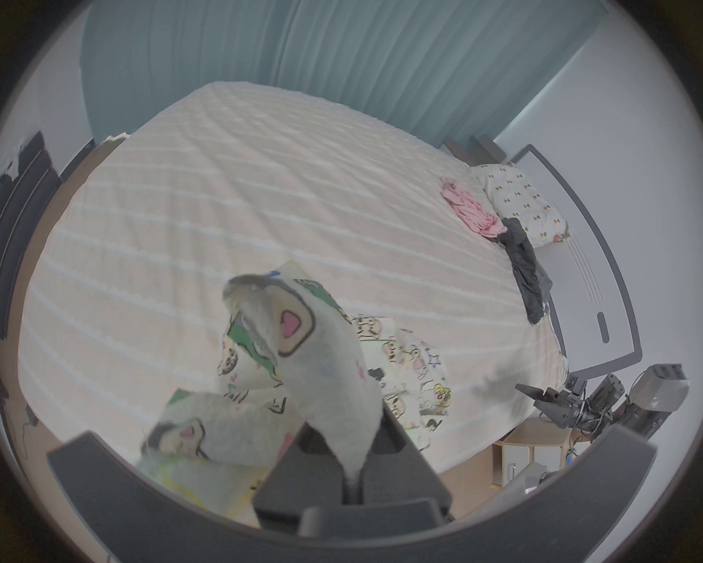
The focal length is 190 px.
When the spot at column 400, row 349 and the spot at column 189, row 357 are compared by camera distance, the farther is the spot at column 400, row 349.
Relative to the camera, the spot at column 417, row 247 sits at a depth of 47 cm.
The segment joining the spot at column 216, row 229 and the spot at column 374, row 217 has a length of 35 cm.
The range from the camera to the spot at column 428, row 233 is 52 cm.
The estimated depth of the spot at column 216, row 229 from the camera is 29 cm.
In this image, the depth of the spot at column 345, row 219 is roughly 41 cm.
